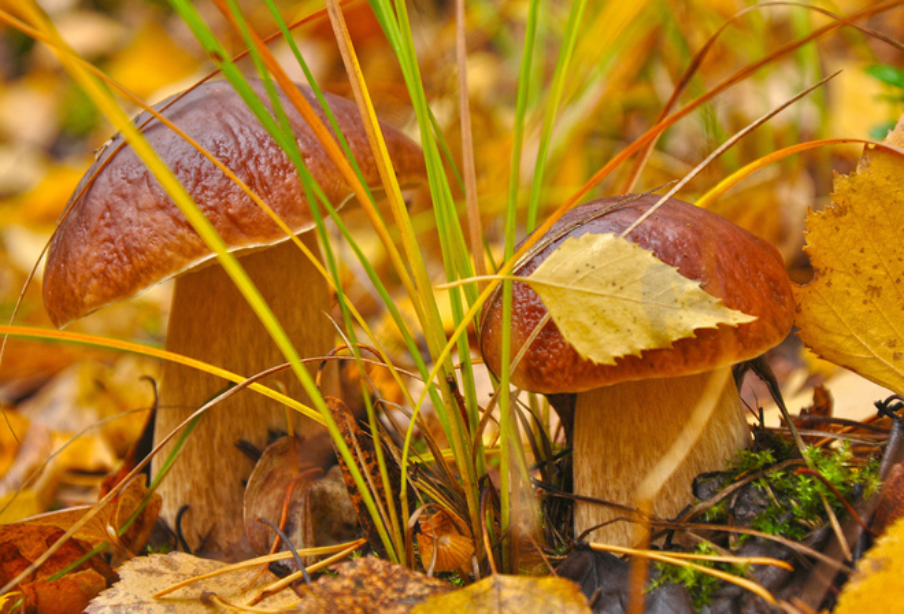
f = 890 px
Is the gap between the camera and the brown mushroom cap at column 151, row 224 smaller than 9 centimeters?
No.
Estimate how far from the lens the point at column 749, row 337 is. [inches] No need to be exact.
6 inches.
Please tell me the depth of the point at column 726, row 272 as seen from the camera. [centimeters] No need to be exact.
16 centimeters.
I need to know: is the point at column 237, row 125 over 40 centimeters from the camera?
No.
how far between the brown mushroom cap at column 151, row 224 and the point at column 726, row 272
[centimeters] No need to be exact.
11 centimeters.
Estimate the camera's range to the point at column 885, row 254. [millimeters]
166 millimeters.
